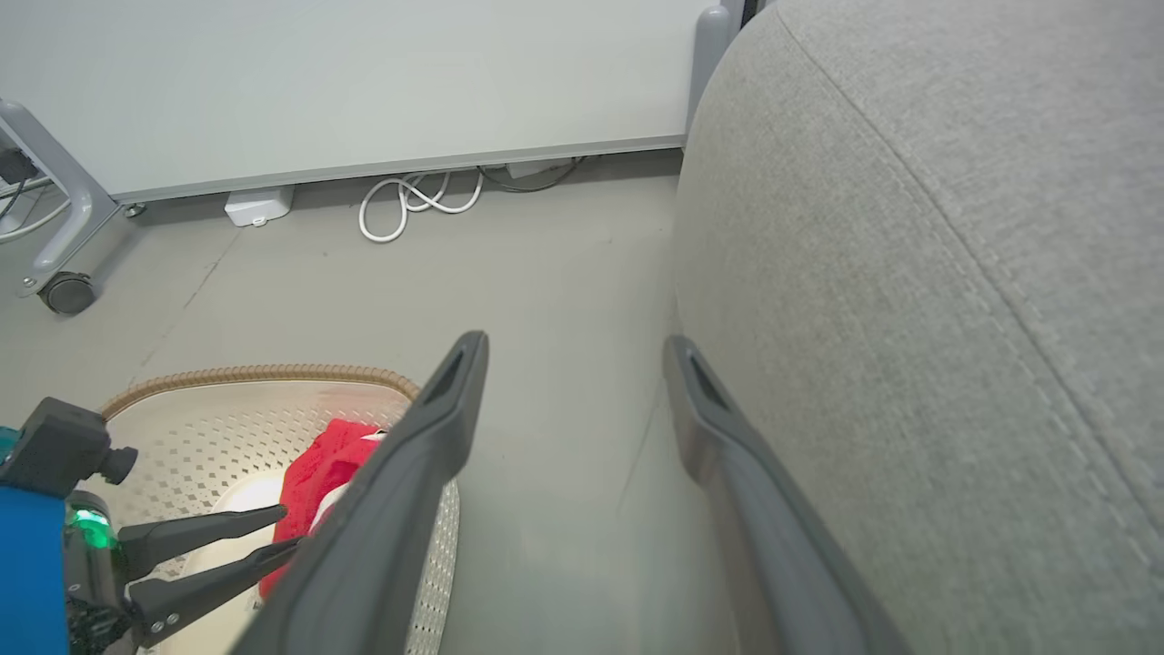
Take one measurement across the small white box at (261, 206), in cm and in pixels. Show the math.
Physical span ≈ 10.0 cm
Endpoints: (225, 211), (291, 203)
Apparent span = √((291 − 225)² + (211 − 203)²) = 66 px
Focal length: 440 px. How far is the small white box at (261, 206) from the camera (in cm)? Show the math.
Depth = focal length × physical span ÷ apparent span = 440 × 10.0 ÷ 66 = 66.7 cm
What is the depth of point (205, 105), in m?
0.572
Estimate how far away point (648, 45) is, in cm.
54.3
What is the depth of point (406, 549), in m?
0.065
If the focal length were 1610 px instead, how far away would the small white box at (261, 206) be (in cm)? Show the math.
Depth = focal length × physical span ÷ apparent span = 1610 × 10.0 ÷ 66 = 243.9 cm
